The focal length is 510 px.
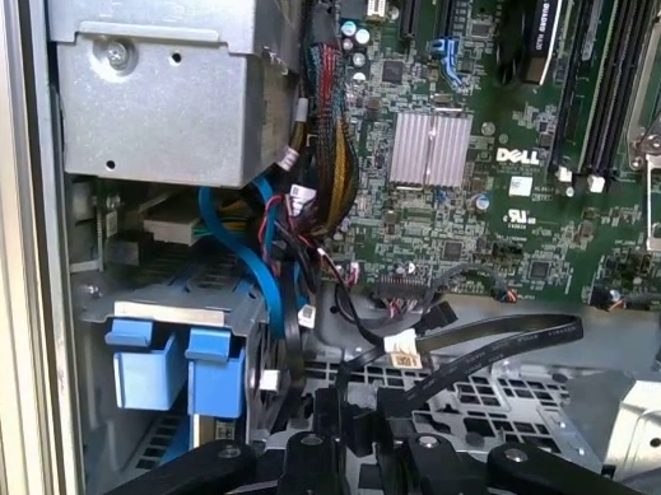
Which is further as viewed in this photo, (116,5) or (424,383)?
(424,383)

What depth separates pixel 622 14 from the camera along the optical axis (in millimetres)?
279

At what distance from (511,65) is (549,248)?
0.13 meters

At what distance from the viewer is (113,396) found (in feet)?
0.78

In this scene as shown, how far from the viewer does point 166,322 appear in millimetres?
204

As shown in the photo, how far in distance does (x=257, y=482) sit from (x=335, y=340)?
9.72 inches

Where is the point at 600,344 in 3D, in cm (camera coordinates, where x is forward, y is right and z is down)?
(35.2, 18.8, 6.8)

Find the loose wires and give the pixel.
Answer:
(501, 351)

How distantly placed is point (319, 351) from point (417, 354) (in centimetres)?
14.5

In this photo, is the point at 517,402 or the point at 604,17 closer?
the point at 604,17

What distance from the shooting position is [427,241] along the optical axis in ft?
1.05

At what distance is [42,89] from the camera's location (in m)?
0.16

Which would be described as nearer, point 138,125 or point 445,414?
point 138,125

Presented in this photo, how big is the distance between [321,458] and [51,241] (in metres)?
0.12

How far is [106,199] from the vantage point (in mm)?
200

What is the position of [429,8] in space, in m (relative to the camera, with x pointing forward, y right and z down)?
(0.284, 0.056, -0.135)

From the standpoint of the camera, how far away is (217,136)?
166 mm

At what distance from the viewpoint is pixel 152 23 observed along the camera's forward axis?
156mm
